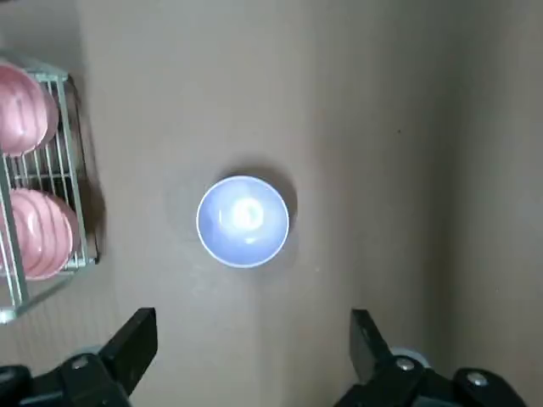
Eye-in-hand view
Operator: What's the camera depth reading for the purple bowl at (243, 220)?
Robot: 52.3 centimetres
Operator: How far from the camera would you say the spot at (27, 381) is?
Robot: 9.5 centimetres
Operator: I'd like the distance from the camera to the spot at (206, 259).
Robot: 54.7 centimetres
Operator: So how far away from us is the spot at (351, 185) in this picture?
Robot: 52.0 centimetres
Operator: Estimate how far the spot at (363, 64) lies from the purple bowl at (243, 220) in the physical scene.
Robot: 30.0 centimetres
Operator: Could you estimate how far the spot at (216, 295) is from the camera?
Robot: 55.8 centimetres
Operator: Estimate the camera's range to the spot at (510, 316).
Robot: 55.1 centimetres
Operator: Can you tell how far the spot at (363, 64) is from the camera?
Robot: 48.9 centimetres
